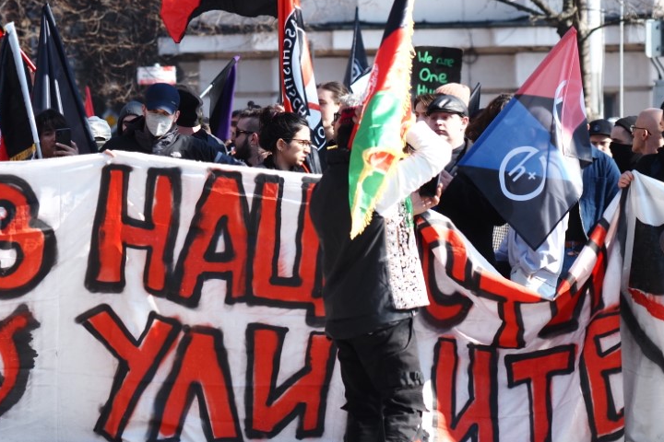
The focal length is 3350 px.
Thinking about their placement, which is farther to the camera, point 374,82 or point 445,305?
point 445,305

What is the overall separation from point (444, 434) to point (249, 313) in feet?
3.88

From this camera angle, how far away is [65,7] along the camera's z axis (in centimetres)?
3846

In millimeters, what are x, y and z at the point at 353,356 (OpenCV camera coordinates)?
(86, 542, 13331)

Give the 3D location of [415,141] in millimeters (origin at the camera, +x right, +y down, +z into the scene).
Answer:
(324, -310, 12988)

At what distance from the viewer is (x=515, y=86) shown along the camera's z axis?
58.6 metres

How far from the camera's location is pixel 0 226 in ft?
56.0

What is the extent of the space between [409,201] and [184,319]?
3.77 meters

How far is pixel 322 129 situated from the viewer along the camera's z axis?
67.6 feet

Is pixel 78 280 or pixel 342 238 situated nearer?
pixel 342 238

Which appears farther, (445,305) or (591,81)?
(591,81)

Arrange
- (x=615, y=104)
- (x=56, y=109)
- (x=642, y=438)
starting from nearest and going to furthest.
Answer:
(x=642, y=438), (x=56, y=109), (x=615, y=104)

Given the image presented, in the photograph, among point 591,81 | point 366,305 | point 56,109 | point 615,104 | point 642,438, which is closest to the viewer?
point 366,305

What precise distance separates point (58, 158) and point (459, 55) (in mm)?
11241

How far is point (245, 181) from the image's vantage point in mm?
17244

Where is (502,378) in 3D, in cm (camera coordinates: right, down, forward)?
(86, 80, 1690)

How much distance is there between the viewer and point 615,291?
16.8 metres

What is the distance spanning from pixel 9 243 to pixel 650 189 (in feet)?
10.7

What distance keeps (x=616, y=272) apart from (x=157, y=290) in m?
2.34

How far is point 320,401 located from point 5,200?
75.1 inches

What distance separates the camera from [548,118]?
658 inches

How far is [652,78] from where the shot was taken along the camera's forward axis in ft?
189

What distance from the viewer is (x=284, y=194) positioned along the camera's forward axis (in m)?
17.2
